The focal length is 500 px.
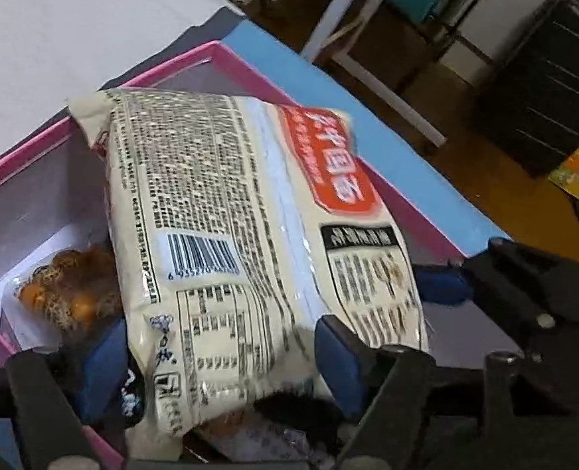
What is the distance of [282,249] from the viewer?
0.600 ft

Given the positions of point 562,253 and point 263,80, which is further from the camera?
point 562,253

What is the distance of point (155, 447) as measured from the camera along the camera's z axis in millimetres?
132

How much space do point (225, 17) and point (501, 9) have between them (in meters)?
1.27

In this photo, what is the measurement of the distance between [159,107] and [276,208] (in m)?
0.06

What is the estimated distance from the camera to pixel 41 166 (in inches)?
8.29

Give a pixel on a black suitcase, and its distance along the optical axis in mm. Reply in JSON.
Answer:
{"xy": [554, 78], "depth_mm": 1256}

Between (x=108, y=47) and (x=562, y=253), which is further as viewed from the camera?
(x=562, y=253)

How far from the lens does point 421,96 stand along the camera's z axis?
1.44 m

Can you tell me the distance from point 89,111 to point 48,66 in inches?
8.93

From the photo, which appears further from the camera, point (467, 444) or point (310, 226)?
point (310, 226)

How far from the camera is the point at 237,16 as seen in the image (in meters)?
0.49

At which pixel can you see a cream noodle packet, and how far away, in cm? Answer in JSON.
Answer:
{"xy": [249, 258], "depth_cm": 17.2}

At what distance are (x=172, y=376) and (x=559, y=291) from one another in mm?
162

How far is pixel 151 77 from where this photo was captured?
0.25 meters

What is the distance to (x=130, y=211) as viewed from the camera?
159mm

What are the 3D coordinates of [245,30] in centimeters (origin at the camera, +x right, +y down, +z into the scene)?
(-4.2, -21.2, 48.6)

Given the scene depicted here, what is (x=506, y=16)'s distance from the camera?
138.4cm

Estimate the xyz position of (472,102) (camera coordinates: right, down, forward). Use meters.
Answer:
(0.634, -0.438, 1.573)

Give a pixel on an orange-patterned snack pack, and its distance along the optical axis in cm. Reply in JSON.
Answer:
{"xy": [70, 291], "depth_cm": 22.8}
